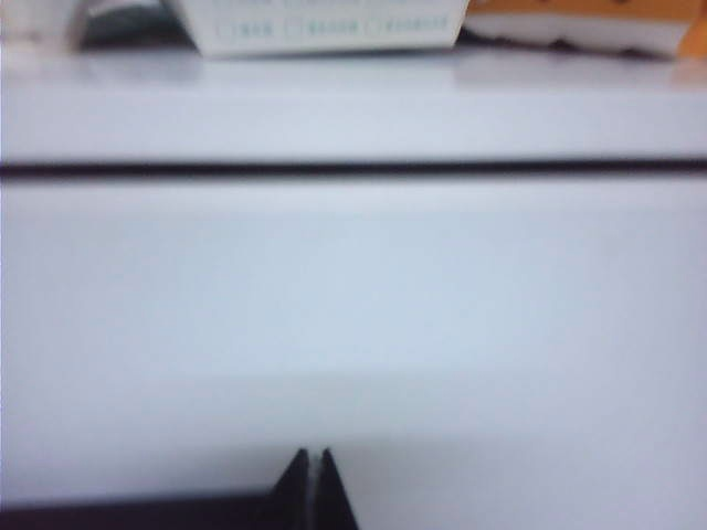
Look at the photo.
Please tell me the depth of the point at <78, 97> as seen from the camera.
I'd say 4.6 inches.
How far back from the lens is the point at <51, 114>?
Maybe 4.6 inches.
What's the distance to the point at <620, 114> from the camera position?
It's 5.1 inches away.
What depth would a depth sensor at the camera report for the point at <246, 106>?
About 4.8 inches from the camera.
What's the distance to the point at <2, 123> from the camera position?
It's about 4.6 inches away.
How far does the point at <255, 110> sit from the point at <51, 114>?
It comes to 1.8 inches.
